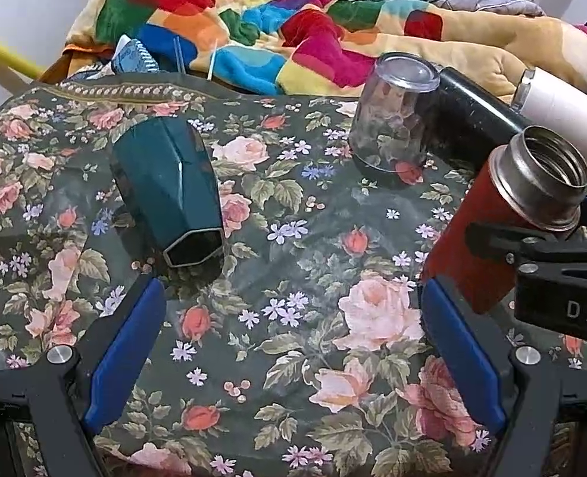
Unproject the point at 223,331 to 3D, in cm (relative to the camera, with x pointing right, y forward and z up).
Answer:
(-4.4, 22.7, -6.1)

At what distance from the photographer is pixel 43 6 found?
1.05 meters

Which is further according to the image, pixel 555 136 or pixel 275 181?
pixel 275 181

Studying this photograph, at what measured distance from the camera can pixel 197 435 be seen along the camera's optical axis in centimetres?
18.8

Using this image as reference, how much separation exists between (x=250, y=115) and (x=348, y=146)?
0.10m

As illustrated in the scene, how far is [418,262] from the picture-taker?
0.26 m

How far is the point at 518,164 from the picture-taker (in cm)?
13.7

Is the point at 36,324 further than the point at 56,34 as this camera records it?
No

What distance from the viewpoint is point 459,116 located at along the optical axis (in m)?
0.29

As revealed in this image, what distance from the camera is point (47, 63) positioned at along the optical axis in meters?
1.22

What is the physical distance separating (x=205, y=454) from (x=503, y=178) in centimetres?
21.4

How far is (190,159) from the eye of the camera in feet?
0.75

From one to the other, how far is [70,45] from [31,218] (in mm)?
586

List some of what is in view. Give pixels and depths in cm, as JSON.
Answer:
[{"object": "teal faceted cup", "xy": [175, 192], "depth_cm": 21.4}, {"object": "red flask", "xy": [469, 276], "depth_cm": 18.5}, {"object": "colourful blanket", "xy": [294, 19], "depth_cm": 63.4}, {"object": "floral tablecloth", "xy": [294, 334], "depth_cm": 22.6}]

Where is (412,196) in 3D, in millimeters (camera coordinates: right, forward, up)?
(98, 290, 33)

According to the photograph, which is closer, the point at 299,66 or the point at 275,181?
the point at 275,181

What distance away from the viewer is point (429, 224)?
275 millimetres

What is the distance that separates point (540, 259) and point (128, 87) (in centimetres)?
58.3
